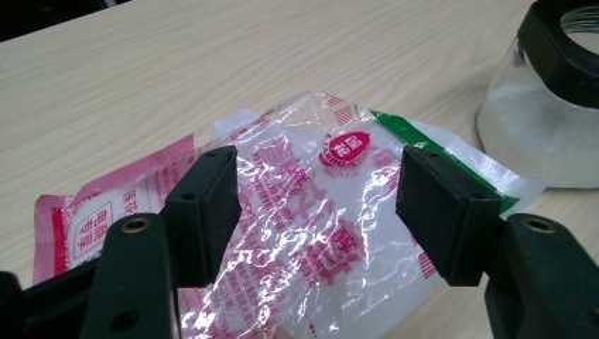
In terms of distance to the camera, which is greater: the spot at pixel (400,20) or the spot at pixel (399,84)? In this photo, of the spot at pixel (400,20) and the spot at pixel (399,84), the more distant one is the spot at pixel (400,20).
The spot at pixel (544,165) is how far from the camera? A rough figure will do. The z-distance from the camera to the spot at pixel (544,165) is 175 millimeters.
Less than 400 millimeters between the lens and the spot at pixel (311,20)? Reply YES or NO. YES.
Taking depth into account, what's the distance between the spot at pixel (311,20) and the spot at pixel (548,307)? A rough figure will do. As the crow flies, the spot at pixel (311,20) to the spot at pixel (548,307) is 336 millimeters.
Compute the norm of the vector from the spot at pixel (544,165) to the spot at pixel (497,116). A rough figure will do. From the spot at pixel (544,165) to the spot at pixel (497,116) it is 38 millimeters.
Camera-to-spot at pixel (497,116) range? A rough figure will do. Along the camera's viewing axis, the spot at pixel (497,116) is 186 millimeters out.
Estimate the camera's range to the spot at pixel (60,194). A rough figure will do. The z-distance from the camera to the spot at pixel (60,194) is 205 millimeters.
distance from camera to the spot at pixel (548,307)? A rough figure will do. From the viewpoint of this photo, the spot at pixel (548,307) is 49 millimeters away.
